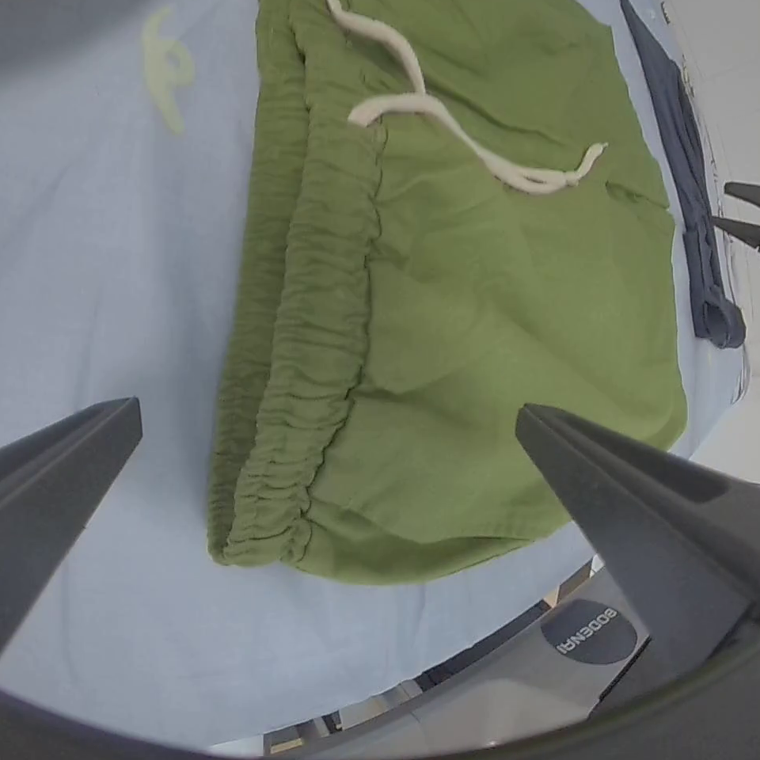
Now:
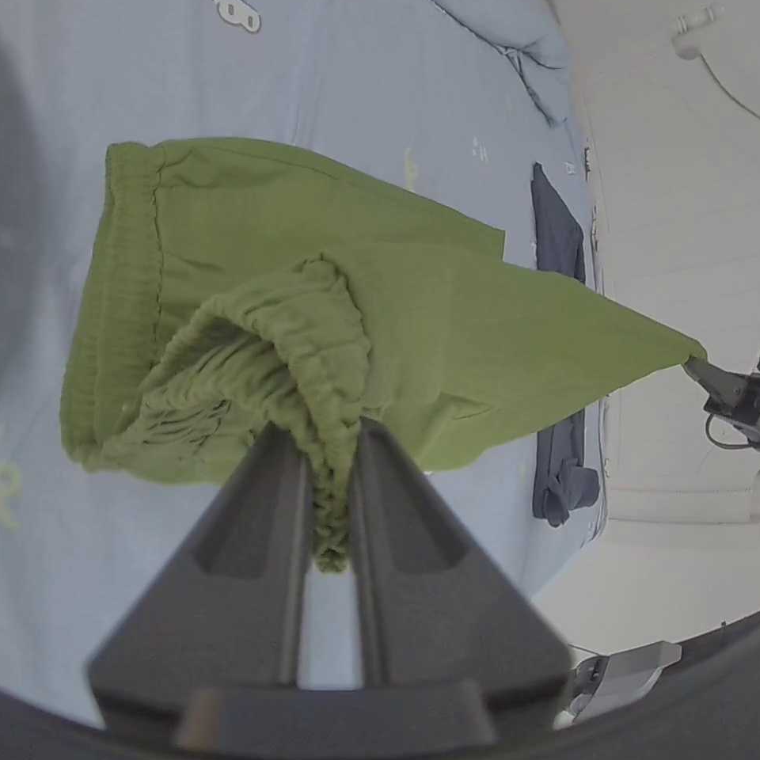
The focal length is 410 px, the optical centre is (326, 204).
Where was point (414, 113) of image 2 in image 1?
out of view
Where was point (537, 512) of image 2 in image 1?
[698, 329]
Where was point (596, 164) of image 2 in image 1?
[675, 17]
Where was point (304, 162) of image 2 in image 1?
out of view
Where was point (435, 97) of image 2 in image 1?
out of view
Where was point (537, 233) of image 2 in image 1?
[637, 50]
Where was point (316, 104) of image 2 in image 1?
out of view
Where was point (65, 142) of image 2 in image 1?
out of view
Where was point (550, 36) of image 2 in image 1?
out of view
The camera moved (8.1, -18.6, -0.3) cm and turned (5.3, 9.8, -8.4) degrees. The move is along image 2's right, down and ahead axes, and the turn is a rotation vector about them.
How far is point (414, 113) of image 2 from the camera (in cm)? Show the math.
In image 1: out of view, so can't triangulate
Estimated depth ~ 47.0 cm
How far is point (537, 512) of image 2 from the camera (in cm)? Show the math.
In image 1: (698, 329)
Lens distortion: too large to triangulate
Estimated depth ~ 49.3 cm
